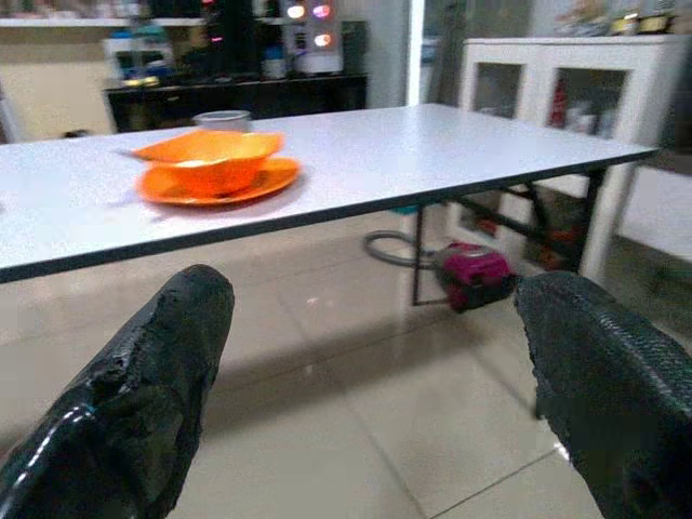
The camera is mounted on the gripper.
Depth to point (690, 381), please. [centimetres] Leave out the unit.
6

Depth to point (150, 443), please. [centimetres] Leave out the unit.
6

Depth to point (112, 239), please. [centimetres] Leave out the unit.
44

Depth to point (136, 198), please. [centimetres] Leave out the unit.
54

